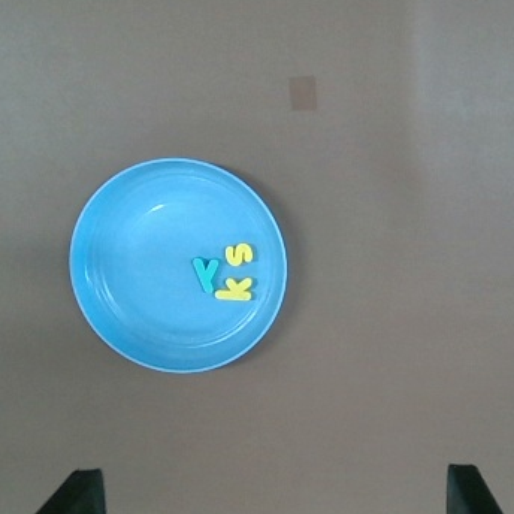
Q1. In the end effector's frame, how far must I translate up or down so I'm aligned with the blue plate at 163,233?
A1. Up: 52 mm.

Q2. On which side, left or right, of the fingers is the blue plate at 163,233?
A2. Left!

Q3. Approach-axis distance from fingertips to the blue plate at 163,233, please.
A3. Roughly 384 mm.

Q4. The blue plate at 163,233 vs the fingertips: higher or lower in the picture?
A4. Higher.

